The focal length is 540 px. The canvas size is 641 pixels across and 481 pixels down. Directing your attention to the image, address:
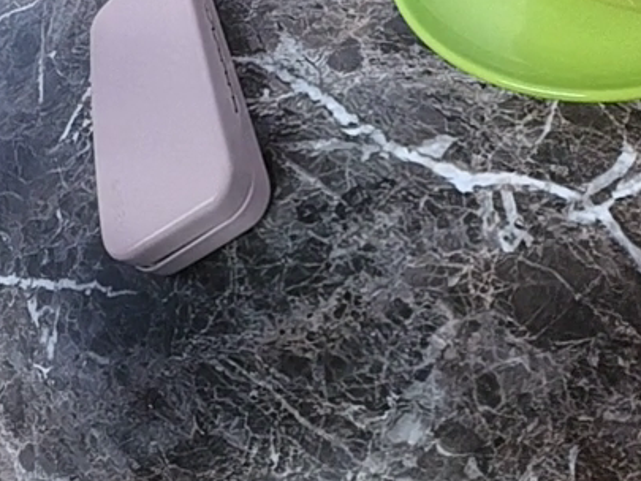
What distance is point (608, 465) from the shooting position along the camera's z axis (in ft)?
0.435

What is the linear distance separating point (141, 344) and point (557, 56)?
20.2 centimetres

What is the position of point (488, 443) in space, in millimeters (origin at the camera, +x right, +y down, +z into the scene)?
(51, 61, 151)

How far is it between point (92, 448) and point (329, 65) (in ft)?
0.666

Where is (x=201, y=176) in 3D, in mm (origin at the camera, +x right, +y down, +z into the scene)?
(-43, -23, 192)

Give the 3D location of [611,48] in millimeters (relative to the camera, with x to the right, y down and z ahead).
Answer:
(98, -64, 156)

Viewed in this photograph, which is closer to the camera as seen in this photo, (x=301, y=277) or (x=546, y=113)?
(x=546, y=113)

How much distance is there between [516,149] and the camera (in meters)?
0.171

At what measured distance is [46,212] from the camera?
0.949 feet

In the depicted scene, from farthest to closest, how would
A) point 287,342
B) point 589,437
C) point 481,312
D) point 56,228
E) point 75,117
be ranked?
point 75,117 > point 56,228 > point 287,342 > point 481,312 > point 589,437

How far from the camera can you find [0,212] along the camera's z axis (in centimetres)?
32.0

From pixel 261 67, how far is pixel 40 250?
165mm

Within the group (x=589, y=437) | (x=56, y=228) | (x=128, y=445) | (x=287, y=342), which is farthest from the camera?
(x=56, y=228)

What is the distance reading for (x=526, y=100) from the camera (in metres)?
0.174

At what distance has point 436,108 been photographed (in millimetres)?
190

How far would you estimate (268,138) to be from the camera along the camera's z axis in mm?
222

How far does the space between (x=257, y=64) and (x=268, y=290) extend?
10.6 cm

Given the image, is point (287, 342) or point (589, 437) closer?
point (589, 437)

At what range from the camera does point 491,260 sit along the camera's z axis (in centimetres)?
16.6

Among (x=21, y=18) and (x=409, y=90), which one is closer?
(x=409, y=90)

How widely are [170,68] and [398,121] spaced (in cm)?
9.9

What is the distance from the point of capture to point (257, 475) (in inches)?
7.25

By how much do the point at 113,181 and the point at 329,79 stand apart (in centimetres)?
9.9
